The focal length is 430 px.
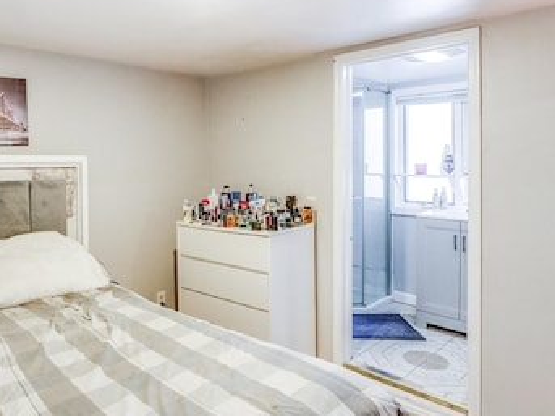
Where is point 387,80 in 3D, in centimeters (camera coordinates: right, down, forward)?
(104, -126, 429)

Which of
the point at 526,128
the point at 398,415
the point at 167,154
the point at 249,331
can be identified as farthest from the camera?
the point at 167,154

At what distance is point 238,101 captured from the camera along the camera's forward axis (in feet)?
11.5

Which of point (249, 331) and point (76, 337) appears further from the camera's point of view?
point (249, 331)

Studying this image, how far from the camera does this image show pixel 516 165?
7.76ft

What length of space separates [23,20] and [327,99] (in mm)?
1936

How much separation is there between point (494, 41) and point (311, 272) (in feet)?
5.87

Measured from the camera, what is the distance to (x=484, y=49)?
7.87 feet

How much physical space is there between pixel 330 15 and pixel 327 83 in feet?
2.64

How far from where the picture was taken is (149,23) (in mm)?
2190

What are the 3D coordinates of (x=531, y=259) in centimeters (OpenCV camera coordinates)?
(123, 24, 238)

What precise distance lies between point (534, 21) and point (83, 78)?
270 cm

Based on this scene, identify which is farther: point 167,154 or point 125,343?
point 167,154

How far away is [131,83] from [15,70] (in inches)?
33.7

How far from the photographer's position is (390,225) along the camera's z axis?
15.2ft

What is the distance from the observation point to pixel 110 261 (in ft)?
10.3

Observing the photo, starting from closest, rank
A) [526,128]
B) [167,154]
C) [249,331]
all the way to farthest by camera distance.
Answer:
[526,128]
[249,331]
[167,154]

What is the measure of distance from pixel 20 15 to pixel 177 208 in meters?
1.96

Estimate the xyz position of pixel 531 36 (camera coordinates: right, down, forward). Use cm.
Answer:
(124, -86, 227)

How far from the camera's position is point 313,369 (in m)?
1.59

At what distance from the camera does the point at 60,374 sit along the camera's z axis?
1.43 metres

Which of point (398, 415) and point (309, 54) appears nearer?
point (398, 415)

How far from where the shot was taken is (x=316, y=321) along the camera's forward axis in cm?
323
